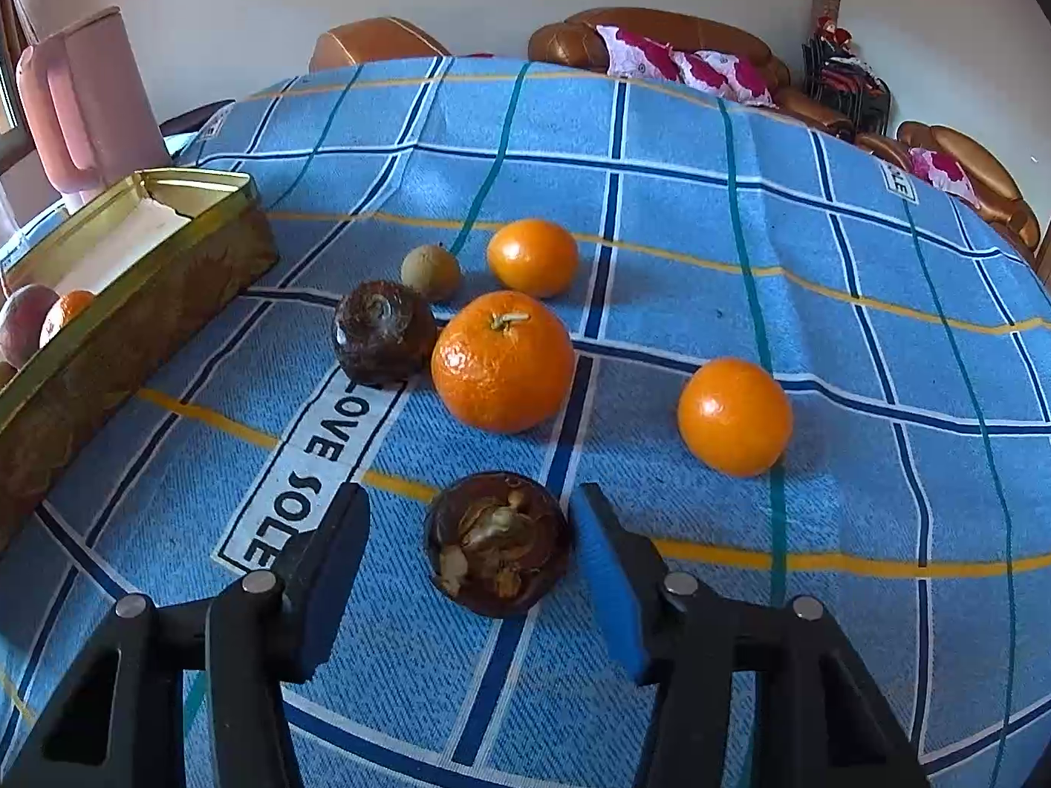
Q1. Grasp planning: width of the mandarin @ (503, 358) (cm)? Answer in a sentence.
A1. The real width of the mandarin @ (503, 358) is roughly 4.4 cm.

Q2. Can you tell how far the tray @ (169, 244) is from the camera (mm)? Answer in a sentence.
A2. The distance between the lens and the tray @ (169, 244) is 174 mm.

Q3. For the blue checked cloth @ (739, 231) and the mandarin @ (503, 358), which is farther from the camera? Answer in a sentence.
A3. In terms of distance to the camera, between the blue checked cloth @ (739, 231) and the mandarin @ (503, 358) the larger belongs to the blue checked cloth.

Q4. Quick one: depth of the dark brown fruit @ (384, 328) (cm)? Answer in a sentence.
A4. The dark brown fruit @ (384, 328) appears at a camera distance of 16.3 cm.

